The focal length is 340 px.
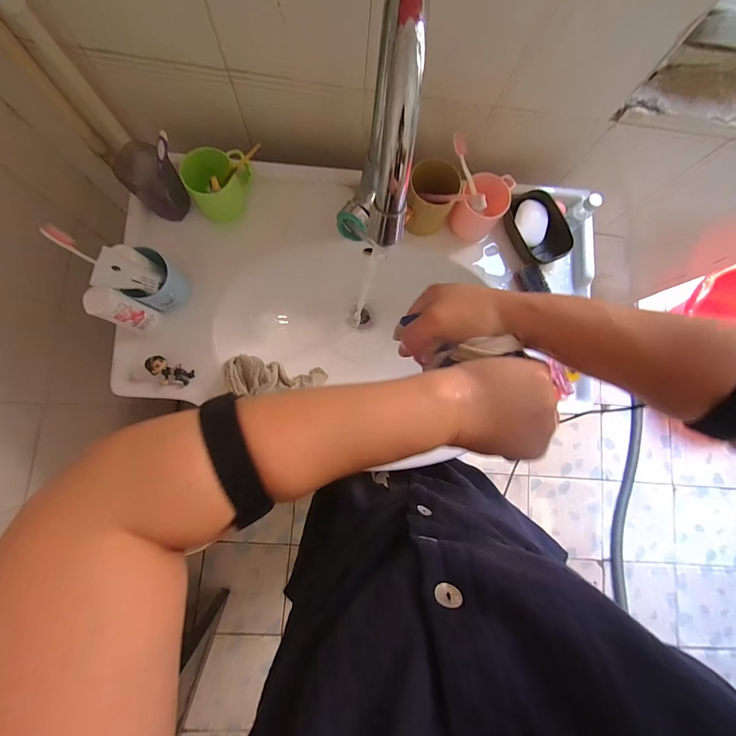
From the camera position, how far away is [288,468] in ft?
0.64

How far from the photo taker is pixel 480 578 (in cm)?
20.0

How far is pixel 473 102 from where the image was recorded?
525 millimetres

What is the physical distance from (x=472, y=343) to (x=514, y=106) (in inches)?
21.10

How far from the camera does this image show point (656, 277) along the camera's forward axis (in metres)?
1.36

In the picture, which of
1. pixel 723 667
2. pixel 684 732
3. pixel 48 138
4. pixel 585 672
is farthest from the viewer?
pixel 723 667

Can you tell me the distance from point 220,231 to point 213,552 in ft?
3.85

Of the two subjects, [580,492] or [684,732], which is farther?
[580,492]

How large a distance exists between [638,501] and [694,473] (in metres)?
0.35

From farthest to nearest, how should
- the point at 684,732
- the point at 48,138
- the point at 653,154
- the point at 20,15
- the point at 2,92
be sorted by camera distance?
the point at 653,154, the point at 48,138, the point at 2,92, the point at 20,15, the point at 684,732

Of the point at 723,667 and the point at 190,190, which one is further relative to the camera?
the point at 723,667

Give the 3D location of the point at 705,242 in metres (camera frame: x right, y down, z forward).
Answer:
(1.109, -0.412, 1.129)

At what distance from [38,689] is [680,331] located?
14.77 inches

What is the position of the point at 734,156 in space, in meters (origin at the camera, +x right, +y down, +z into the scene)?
(1.002, -0.579, 0.938)

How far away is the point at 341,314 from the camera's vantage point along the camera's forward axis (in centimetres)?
70.4

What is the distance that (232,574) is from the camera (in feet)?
4.08

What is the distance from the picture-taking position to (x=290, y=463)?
0.19 m

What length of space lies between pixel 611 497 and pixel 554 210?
1.27 meters

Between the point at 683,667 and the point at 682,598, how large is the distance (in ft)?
6.05

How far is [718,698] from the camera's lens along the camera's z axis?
0.13 m

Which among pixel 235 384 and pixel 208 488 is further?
pixel 235 384

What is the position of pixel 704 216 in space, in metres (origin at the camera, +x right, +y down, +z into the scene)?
(1.079, -0.484, 1.100)

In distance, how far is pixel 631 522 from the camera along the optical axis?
4.677 feet
